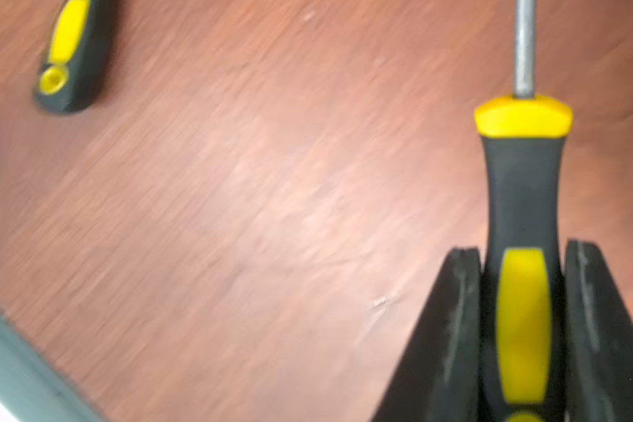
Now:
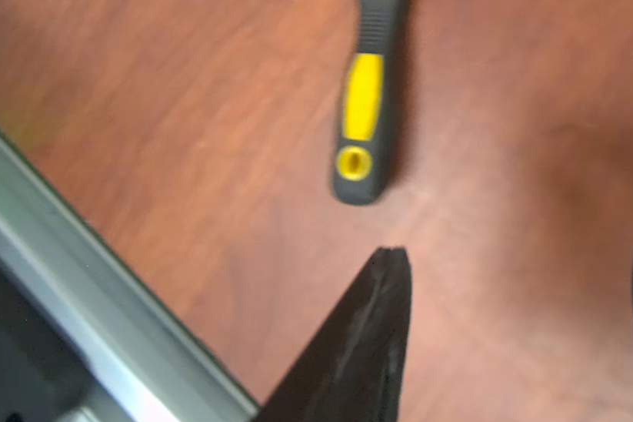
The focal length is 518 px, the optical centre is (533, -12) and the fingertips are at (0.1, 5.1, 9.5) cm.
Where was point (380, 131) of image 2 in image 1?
[79, 57]
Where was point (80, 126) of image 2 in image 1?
out of view
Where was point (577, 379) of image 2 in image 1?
[227, 250]
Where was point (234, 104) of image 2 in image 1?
out of view
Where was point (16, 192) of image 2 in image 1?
out of view
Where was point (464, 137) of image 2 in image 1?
[162, 70]
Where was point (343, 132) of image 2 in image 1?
[48, 57]
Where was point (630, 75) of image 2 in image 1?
[297, 30]
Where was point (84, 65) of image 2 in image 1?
out of view
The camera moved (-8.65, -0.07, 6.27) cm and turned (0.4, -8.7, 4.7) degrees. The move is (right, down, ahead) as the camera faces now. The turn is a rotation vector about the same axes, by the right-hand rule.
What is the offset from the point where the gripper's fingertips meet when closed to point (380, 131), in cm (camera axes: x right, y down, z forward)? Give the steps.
In image 1: (79, 57)
Lens distortion: small
Corrected for the turn = (79, 57) rotated by (-0.4, 8.7, -4.7) degrees = (208, 83)
Shift in x = 208 - 380 = -172 px
Pixels from centre = 208 - 533 = -325 px
Depth = (focal length * move right - pixels from centre * move ahead) / shift = (518 * (-8.65) - (-325) * 6.27) / (-172) = (-4480.7 - (-2037.75)) / (-172) = -2442.95 / (-172) = 14.2 cm
Right of the camera: about -4.2 cm
Down from the camera: about 3.7 cm
From the fingertips = (right, down, depth) - fingertips = (-4.2, 3.7, 14.2) - (0.1, 5.1, 9.5) = (-4.3, -1.4, 4.7) cm
Between the fingers? no
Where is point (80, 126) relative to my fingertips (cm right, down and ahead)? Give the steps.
In image 1: out of view, so can't triangulate
Estimated depth: about 16.5 cm
Right of the camera: about -14.5 cm
Down from the camera: about 4.1 cm
From the fingertips = (right, down, depth) - fingertips = (-14.5, 4.1, 16.5) - (0.1, 5.1, 9.5) = (-14.6, -1.0, 7.0) cm
Between the fingers? no
